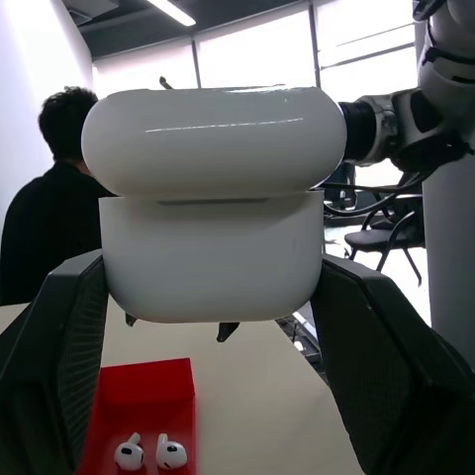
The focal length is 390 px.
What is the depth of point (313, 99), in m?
0.07
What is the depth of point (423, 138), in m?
0.34
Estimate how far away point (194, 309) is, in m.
0.09
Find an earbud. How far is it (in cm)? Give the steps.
Position in the image: (129, 454)
Opposite edges: (115, 451), (142, 451)
Span in pixels = 142 − 115 = 27 px
Real span ≈ 2.0 cm
Distance from the camera = focal length × real span ÷ span in pixels = 390 × 2.0 ÷ 27 = 28.9 cm
